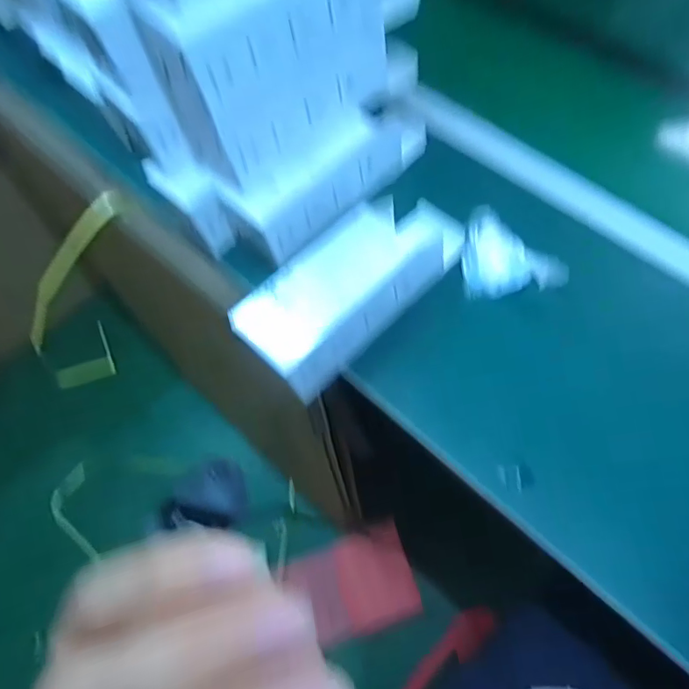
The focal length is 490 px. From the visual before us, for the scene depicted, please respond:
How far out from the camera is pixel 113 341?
1.336 metres

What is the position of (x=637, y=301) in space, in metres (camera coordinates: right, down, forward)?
(0.324, -0.045, 0.504)

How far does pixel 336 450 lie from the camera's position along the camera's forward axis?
108.2 cm

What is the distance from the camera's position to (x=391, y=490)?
106.1 cm

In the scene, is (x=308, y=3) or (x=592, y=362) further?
(x=592, y=362)

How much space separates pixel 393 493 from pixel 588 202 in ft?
2.409

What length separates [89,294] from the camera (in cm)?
130.7

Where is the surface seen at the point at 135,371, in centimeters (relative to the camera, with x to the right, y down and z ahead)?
(-51.7, 8.3, 135.6)

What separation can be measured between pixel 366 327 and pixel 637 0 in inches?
27.24

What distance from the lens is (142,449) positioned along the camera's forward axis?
1.357m

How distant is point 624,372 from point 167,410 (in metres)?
1.167

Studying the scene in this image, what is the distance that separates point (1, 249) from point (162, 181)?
3.530 feet

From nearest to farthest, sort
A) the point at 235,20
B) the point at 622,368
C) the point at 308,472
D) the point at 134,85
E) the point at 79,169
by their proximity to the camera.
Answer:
1. the point at 235,20
2. the point at 134,85
3. the point at 622,368
4. the point at 79,169
5. the point at 308,472

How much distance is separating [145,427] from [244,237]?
0.944 m

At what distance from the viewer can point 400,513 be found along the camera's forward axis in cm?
105.2

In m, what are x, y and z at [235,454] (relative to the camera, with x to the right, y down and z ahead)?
(-0.284, 0.312, 1.377)

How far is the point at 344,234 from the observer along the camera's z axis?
48.0 cm

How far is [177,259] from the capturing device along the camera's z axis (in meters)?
0.590

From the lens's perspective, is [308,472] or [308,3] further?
[308,472]

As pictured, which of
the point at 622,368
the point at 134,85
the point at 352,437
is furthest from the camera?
the point at 352,437

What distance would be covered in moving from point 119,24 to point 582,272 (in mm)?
479

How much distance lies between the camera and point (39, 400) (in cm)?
158.5

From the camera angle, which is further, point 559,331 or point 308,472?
point 308,472
